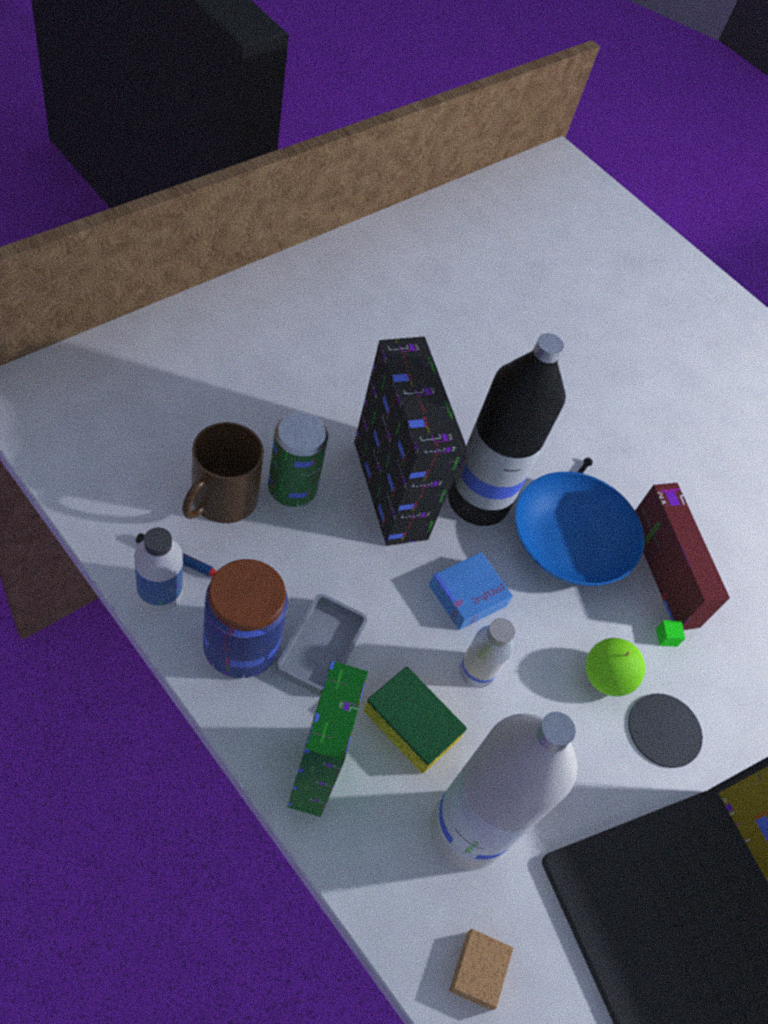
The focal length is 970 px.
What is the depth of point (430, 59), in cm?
324.4
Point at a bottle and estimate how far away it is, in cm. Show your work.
Location: (509, 434)
Edge pixels: (480, 413), (543, 444)
Size in pixels = √((543 − 480)² + (444 − 413)²) = 70 px
True size ≈ 8.4 cm
Depth = focal length × true size / size in pixels = 970 × 8.4 / 70 = 116.4 cm
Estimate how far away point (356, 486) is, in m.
1.300
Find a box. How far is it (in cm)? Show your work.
Location: (470, 590)
Edge pixels: (444, 607), (495, 573)
Size in pixels = √((495 − 444)² + (607 − 573)²) = 61 px
True size ≈ 7.9 cm
Depth = focal length × true size / size in pixels = 970 × 7.9 / 61 = 125.6 cm
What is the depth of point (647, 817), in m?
1.104
